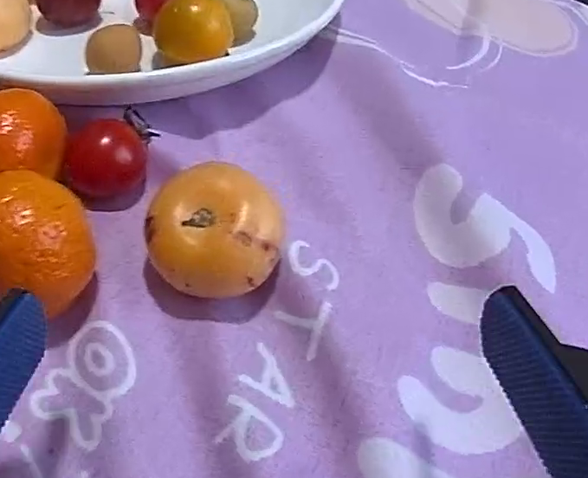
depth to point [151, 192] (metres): 0.208
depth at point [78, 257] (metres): 0.152
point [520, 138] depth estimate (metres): 0.261
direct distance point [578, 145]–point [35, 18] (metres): 0.323
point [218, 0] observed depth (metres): 0.234
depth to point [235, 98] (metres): 0.251
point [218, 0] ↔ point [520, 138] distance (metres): 0.171
